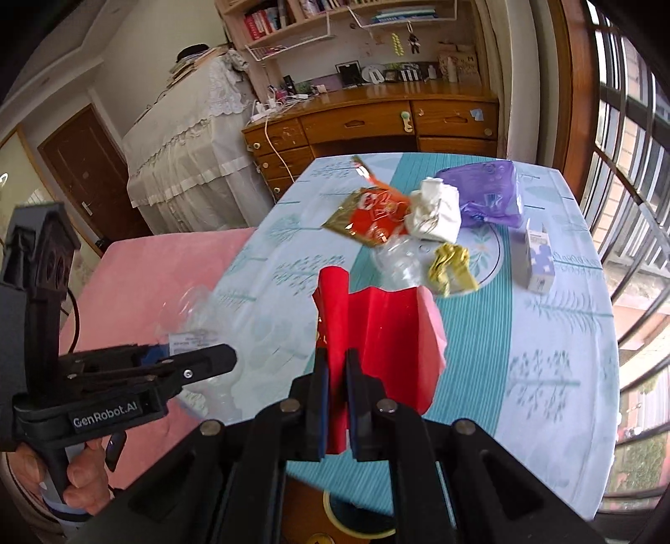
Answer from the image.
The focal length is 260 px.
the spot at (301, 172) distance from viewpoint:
118cm
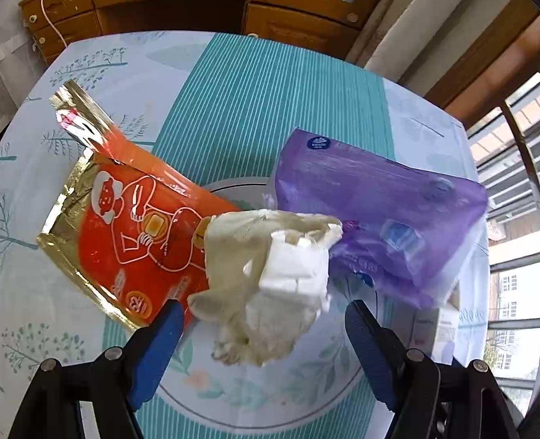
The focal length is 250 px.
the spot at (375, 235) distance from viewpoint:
16cm
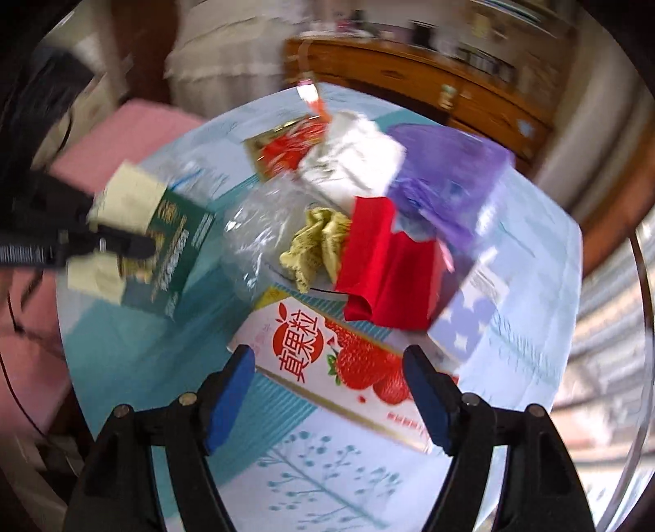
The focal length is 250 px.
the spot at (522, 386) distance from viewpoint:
16cm
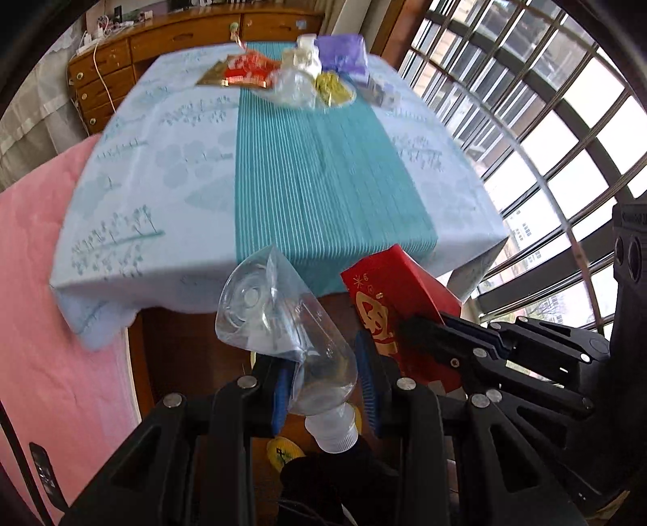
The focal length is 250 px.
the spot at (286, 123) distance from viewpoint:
30cm
